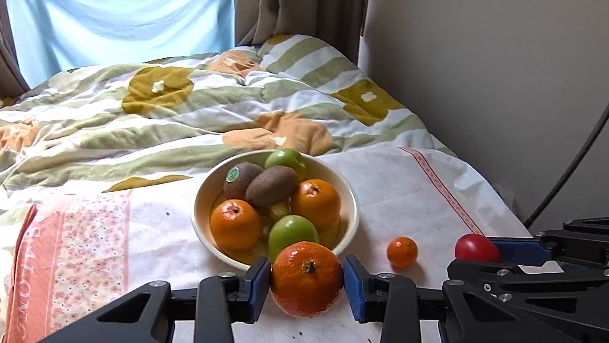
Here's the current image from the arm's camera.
Could you tell me the width of the small mandarin at <402, 252> (millimetres)?
Answer:
Approximately 37 mm.
What's the depth of the small mandarin at <402, 252> in this frame (millimetres)?
Answer:
Estimated at 338 mm.
Tell me how far into the scene the cream bowl sits, measured from the camera. Give it in millimetres.
Answer:
Depth: 365 mm.
How far back from the lens is the large mandarin at <307, 278> (millimetres)?
Answer:
Approximately 133 mm.
